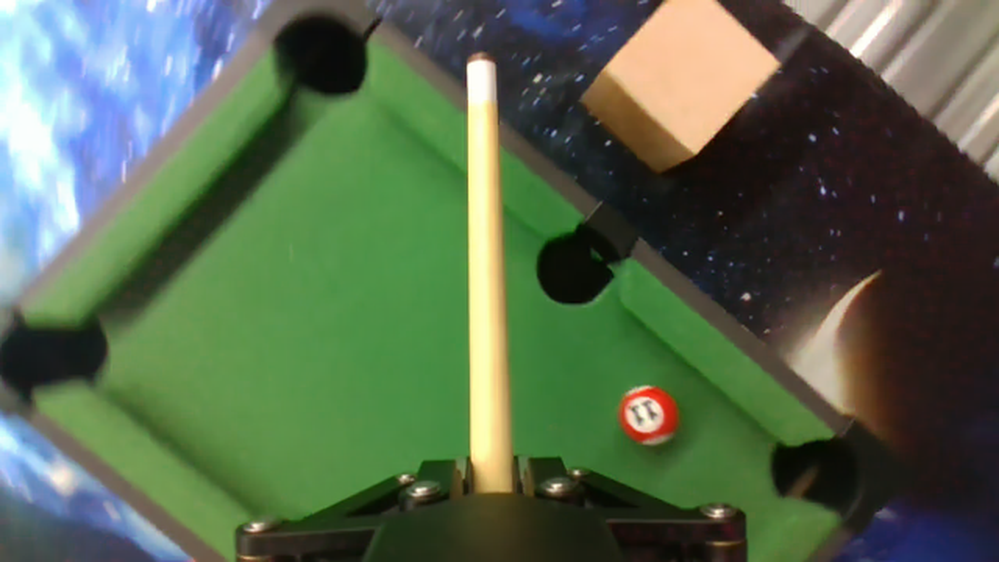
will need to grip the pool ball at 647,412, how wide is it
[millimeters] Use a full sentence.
Measured across, the pool ball at 647,412 comes to 25 mm.
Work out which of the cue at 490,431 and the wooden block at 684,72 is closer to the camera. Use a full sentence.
Comparing the cue at 490,431 and the wooden block at 684,72, the smaller distance from the camera belongs to the cue.
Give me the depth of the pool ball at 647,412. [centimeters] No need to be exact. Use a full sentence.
The pool ball at 647,412 is at a depth of 30 cm.
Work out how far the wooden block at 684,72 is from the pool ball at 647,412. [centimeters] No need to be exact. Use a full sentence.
The distance of the wooden block at 684,72 from the pool ball at 647,412 is about 15 cm.
